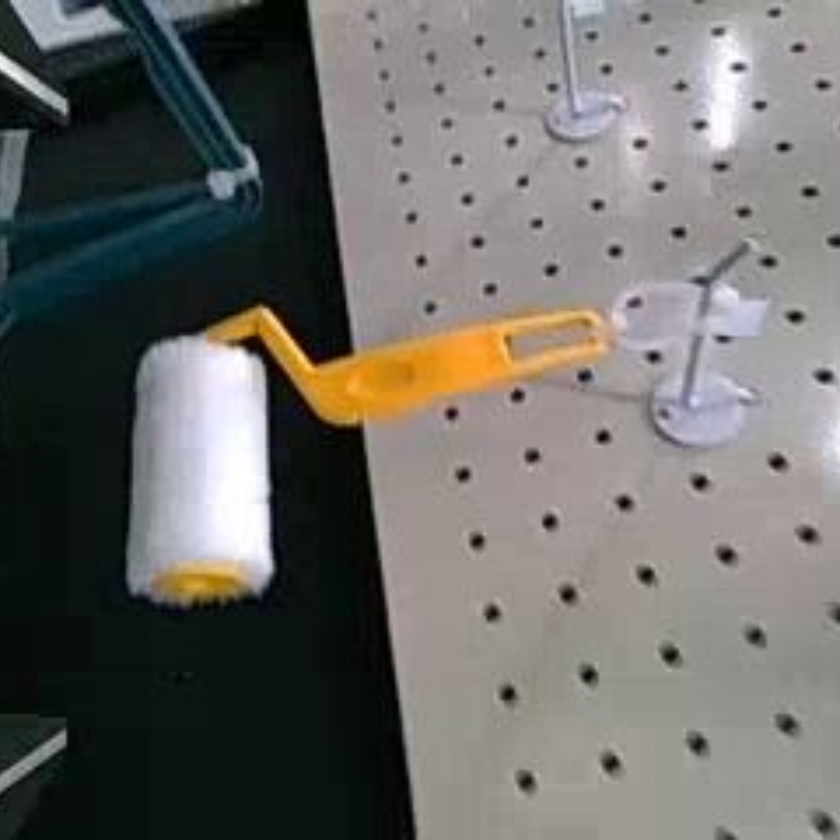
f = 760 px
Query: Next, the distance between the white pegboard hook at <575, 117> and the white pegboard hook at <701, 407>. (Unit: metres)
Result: 0.174 m
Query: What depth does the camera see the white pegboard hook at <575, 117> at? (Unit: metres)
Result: 0.378 m
